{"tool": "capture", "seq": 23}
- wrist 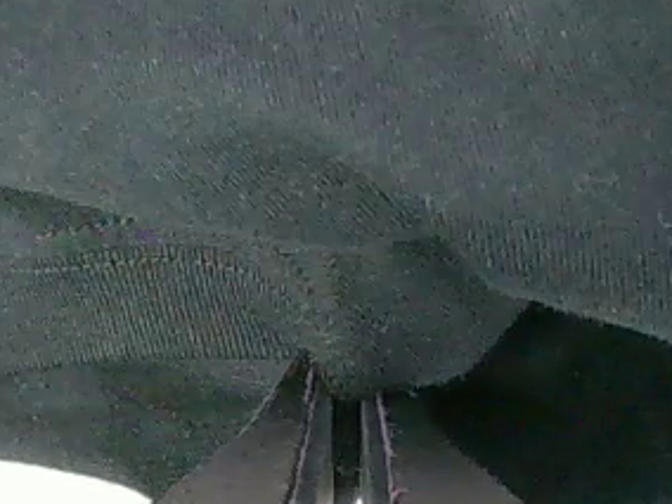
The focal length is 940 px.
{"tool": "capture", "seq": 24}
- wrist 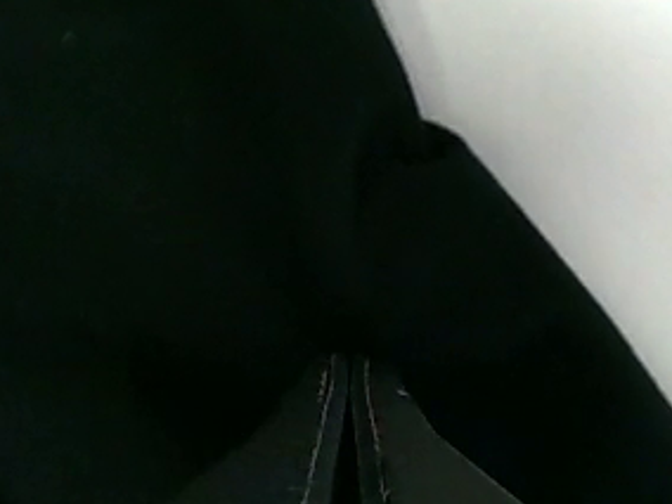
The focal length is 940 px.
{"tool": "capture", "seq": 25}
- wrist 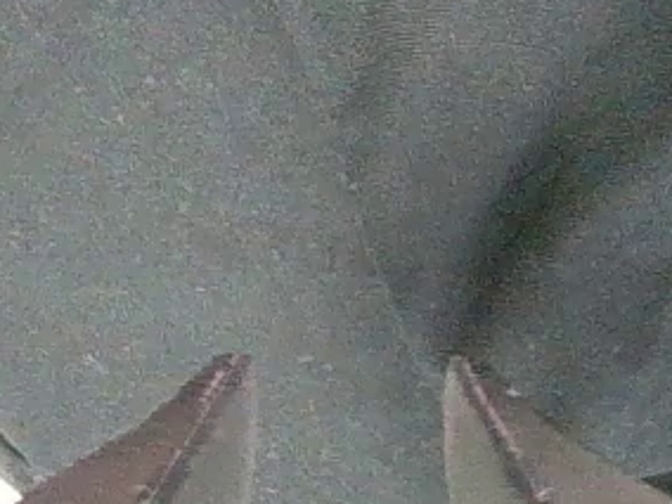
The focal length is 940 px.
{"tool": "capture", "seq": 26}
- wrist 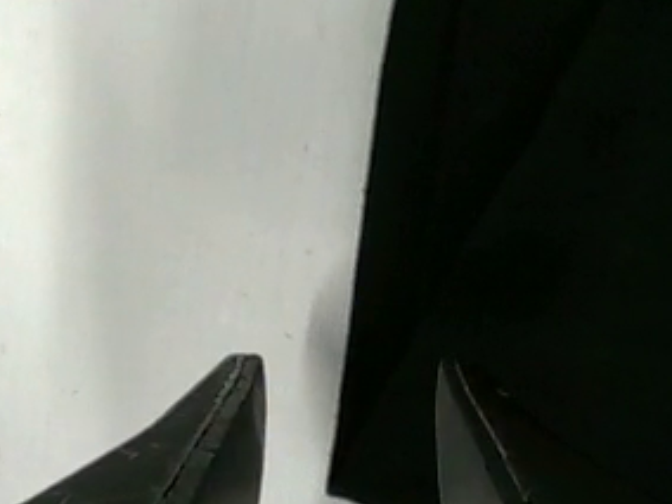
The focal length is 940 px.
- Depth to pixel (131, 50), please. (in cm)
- 15.7 cm.
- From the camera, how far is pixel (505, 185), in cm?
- 15.2 cm.
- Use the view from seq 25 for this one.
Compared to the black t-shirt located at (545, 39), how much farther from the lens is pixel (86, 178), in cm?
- 4.4 cm.
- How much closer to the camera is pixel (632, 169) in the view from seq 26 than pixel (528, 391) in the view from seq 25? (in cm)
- 3.4 cm.
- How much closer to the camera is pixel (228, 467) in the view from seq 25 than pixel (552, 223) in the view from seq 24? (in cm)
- 4.1 cm.
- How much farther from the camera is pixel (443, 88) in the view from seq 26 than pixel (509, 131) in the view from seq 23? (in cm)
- 5.3 cm.
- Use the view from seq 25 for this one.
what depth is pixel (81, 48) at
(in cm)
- 17.3 cm.
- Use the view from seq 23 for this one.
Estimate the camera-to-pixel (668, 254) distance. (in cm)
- 9.4 cm.
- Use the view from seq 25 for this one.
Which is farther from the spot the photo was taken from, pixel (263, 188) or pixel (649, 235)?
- Pixel (263, 188).
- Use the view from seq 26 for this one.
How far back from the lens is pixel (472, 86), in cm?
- 14.7 cm.
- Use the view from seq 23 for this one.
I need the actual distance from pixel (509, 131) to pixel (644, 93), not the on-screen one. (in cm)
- 1.5 cm.
